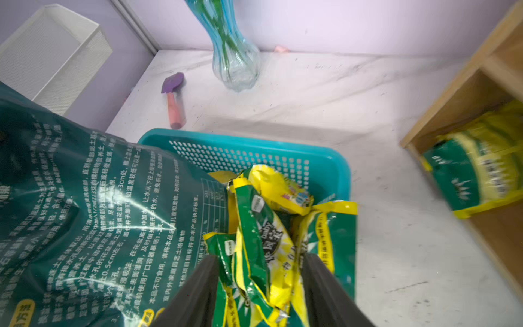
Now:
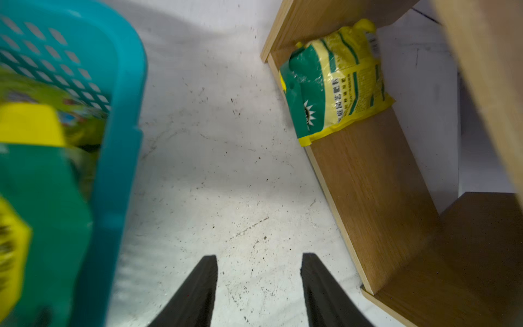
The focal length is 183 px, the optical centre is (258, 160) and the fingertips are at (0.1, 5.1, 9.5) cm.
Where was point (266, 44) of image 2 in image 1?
[406, 136]
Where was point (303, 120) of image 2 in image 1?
[454, 195]
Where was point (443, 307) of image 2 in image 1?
out of view
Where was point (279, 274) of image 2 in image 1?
out of view
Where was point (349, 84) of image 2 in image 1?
[508, 163]
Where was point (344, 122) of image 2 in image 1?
[511, 197]
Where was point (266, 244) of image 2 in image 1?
[429, 308]
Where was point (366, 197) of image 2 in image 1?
out of view
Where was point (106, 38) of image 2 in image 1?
[331, 163]
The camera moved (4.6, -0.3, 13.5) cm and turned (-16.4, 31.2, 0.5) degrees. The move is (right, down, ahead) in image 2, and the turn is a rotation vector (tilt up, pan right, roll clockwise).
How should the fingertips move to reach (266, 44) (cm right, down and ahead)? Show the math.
Match in image 1: (406, 136)
Lens distortion: small, but non-square pixels can throw off triangulation
Depth by eye ≈ 22.1 cm
Right of the camera ≈ 0.9 cm
Down from the camera ≈ -13.1 cm
From the fingertips = (right, down, depth) - fingertips = (0.9, -13.1, 22.1) - (0.1, 5.1, 9.5) = (0.8, -18.2, 12.6) cm
Between the fingers? no
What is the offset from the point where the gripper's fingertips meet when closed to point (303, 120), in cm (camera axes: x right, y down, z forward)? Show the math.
Match in image 1: (454, 195)
Lens distortion: small, but non-square pixels can throw off triangulation
Depth by eye ≈ 20.6 cm
Right of the camera ≈ 5.1 cm
Down from the camera ≈ -4.2 cm
From the fingertips = (right, down, depth) - fingertips = (5.1, -4.2, 20.6) - (0.1, 5.1, 9.5) = (5.0, -9.3, 11.1) cm
Between the fingers? no
